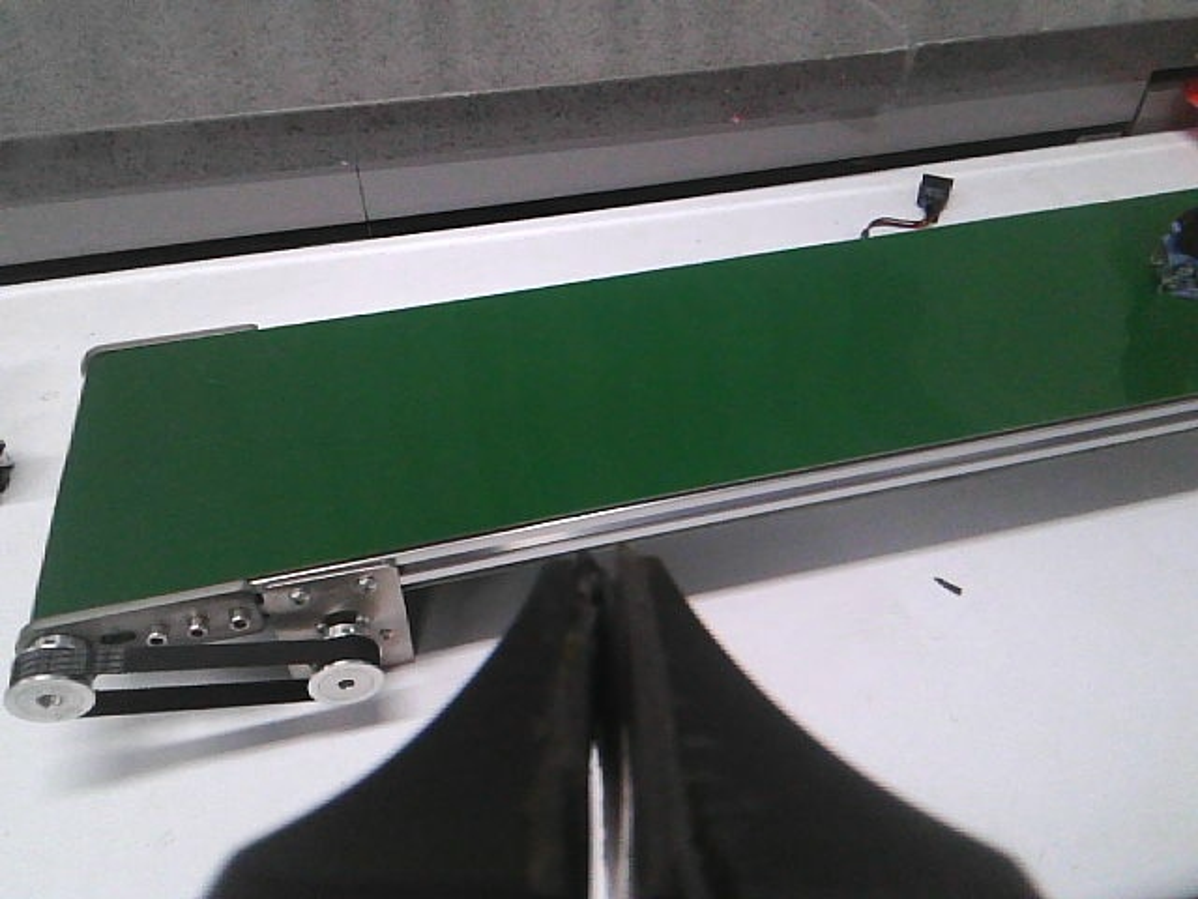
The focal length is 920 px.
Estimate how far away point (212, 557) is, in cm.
34.7
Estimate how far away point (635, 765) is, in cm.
7.8
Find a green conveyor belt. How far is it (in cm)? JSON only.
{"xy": [234, 457], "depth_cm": 38.4}
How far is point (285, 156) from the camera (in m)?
0.570
